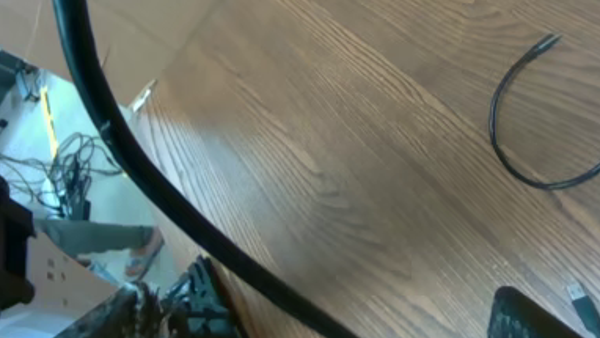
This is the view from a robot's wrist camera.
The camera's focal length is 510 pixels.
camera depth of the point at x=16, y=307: 35.1 centimeters
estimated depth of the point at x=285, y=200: 68.3 centimeters
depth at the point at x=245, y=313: 66.6 centimeters
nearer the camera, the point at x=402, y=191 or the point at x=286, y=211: The point at x=402, y=191
